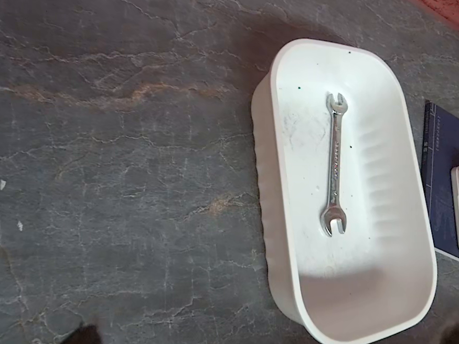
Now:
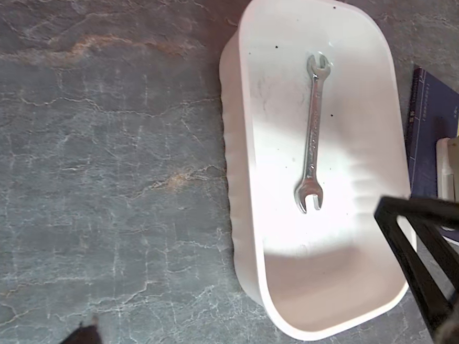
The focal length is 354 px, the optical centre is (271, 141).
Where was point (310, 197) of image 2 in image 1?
[335, 222]
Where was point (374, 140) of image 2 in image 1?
[391, 169]
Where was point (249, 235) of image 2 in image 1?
[283, 252]
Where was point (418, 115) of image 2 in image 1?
[432, 145]
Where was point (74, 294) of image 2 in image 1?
[132, 306]
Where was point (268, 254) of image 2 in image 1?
[300, 270]
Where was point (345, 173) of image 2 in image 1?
[365, 199]
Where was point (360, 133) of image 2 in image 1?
[377, 163]
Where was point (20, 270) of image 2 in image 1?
[89, 283]
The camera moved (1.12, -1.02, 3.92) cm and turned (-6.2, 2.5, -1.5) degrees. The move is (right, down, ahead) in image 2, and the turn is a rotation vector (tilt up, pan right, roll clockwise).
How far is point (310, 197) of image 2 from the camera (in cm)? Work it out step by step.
Match in image 1: (335, 222)
Lens distortion: small, but non-square pixels can throw off triangulation
Depth ≈ 34.3 cm
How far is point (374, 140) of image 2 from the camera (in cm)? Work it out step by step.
Match in image 1: (391, 169)
Lens distortion: small
Corrected for the turn = (391, 169) rotated by (6.2, -2.5, 1.5) degrees = (373, 133)
Shift in y = 133 - 140 = -7 px, too small to triangulate
Depth ≈ 36.2 cm
